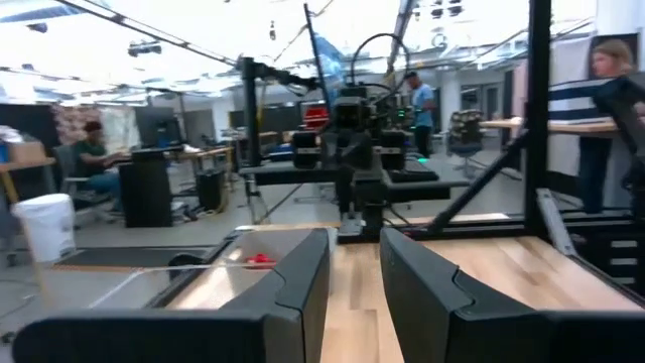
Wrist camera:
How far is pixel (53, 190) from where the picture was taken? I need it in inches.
The camera is separated from pixel (53, 190) by 150.1 inches.
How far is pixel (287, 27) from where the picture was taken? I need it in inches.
The camera is separated from pixel (287, 27) by 176.8 inches.
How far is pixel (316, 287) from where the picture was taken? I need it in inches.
The camera is separated from pixel (316, 287) by 2.8 inches.
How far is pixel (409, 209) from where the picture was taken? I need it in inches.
The camera is separated from pixel (409, 209) by 42.9 inches.
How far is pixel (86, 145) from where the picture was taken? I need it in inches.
The camera is separated from pixel (86, 145) by 162.0 inches.
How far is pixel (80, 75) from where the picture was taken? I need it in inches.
The camera is separated from pixel (80, 75) by 181.0 inches.
